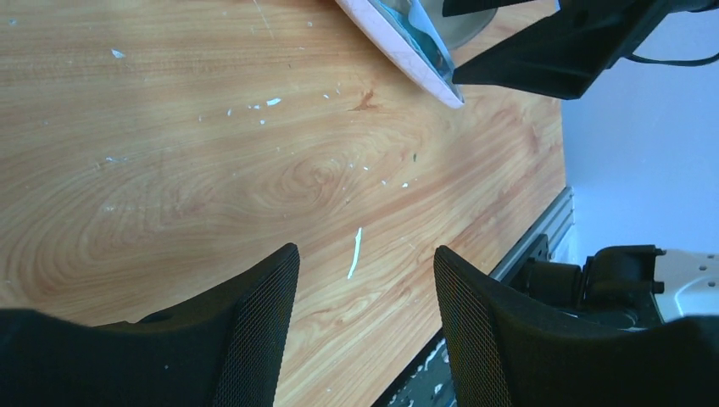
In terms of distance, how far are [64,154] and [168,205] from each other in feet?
0.128

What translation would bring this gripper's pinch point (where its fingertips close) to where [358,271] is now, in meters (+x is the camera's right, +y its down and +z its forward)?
(-0.004, 0.024, 0.094)

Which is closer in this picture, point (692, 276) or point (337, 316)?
point (337, 316)

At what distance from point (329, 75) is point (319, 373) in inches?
7.06

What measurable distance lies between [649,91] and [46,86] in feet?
2.423

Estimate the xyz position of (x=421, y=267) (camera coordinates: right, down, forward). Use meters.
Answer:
(0.046, 0.050, 0.302)

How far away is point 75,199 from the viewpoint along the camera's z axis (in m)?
0.129

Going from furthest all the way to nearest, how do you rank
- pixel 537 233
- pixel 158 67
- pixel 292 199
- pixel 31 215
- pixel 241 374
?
pixel 537 233 → pixel 292 199 → pixel 158 67 → pixel 31 215 → pixel 241 374

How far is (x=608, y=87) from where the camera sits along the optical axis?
61.1cm

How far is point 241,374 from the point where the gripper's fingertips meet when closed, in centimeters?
7.5

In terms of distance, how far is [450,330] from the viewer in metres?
0.116

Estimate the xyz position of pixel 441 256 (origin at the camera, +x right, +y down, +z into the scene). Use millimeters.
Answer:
(28, 18, 134)

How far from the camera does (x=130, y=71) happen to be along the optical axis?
141 mm

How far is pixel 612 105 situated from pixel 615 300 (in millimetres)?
390

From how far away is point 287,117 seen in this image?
19.7cm

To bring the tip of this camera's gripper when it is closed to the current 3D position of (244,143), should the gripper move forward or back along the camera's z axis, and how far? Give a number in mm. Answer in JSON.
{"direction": "forward", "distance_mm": 29}

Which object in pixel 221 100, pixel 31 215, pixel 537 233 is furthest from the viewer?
pixel 537 233

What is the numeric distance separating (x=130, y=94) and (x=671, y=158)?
2.440 ft

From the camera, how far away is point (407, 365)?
0.290 metres

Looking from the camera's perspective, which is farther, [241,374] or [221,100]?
[221,100]

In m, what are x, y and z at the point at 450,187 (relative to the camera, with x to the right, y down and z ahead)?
(0.077, -0.018, 0.334)

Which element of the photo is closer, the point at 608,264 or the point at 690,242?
the point at 608,264

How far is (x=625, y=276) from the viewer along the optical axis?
1.263 feet

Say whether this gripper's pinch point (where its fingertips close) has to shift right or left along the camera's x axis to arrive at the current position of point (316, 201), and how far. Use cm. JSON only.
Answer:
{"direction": "left", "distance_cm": 2.8}

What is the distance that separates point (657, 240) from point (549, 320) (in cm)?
74.5

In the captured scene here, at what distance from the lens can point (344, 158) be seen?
9.08 inches

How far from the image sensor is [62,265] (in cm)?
12.7
